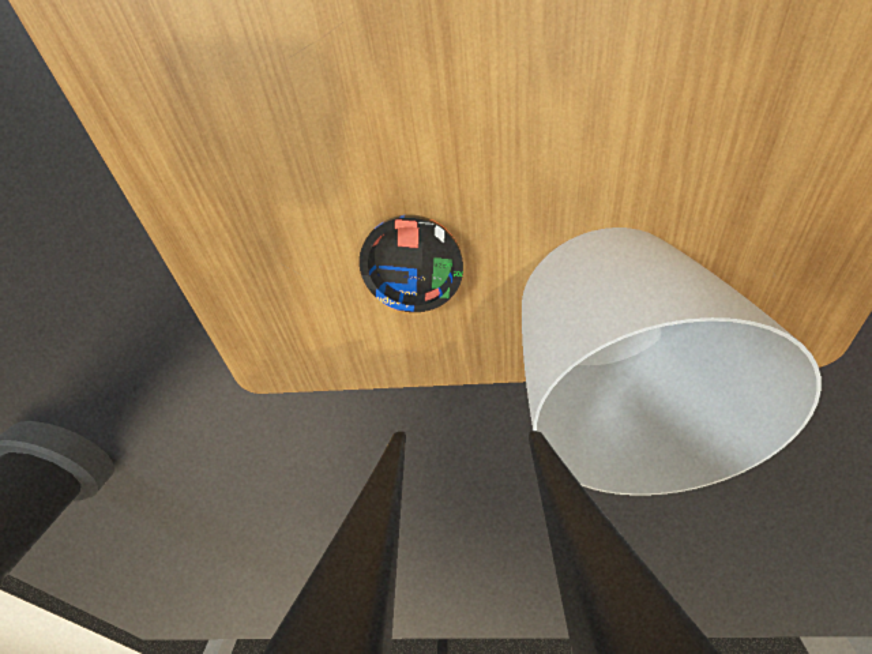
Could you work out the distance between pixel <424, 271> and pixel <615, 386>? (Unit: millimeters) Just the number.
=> 129
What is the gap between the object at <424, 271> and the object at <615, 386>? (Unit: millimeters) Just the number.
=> 36
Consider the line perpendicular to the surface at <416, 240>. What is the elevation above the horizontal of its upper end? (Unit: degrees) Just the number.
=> 90
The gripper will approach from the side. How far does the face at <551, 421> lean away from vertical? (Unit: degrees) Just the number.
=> 2
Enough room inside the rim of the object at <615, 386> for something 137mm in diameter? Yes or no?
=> no
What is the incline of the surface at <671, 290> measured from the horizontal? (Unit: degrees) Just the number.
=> 88
